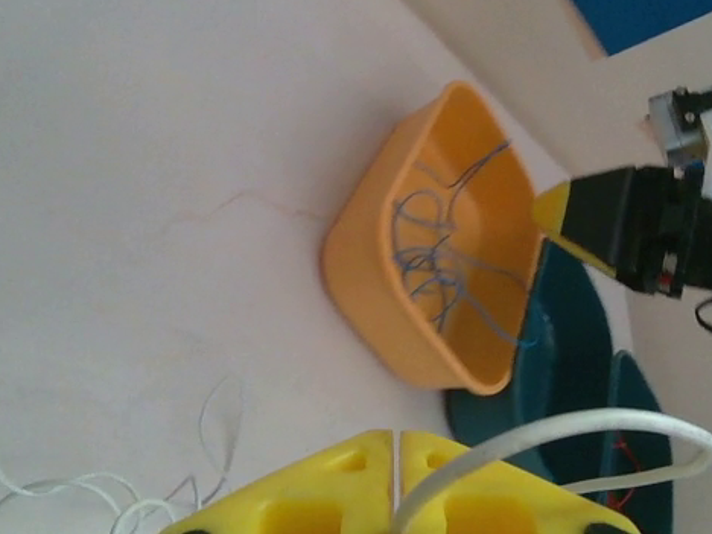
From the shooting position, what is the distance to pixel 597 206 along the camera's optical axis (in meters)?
0.34

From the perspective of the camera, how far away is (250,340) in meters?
0.34

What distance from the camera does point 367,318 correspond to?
380mm

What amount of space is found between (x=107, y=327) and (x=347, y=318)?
15.7 cm

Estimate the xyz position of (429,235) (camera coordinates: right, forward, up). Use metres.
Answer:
(0.062, 0.500, 0.027)

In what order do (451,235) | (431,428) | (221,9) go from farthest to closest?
(451,235)
(431,428)
(221,9)

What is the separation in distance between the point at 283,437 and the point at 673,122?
0.30 metres

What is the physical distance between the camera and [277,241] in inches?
14.62

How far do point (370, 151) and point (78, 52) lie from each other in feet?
0.75

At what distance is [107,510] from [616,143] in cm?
73.4

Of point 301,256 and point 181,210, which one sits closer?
point 181,210

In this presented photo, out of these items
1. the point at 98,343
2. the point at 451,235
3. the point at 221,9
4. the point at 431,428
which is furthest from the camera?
the point at 451,235

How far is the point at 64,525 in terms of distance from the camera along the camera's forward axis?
24.7cm

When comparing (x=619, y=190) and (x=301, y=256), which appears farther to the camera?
(x=301, y=256)

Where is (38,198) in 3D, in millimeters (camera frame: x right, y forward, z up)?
(-140, 269, 30)

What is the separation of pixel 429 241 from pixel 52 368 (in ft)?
1.02

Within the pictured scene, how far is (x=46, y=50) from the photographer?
0.29 meters

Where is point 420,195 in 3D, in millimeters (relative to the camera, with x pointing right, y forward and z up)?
(55, 504, 61)

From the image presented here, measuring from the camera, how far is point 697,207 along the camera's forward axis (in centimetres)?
31.2

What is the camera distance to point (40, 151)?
0.28 meters

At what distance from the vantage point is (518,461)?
16.57 inches

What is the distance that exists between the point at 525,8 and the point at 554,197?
0.32 m
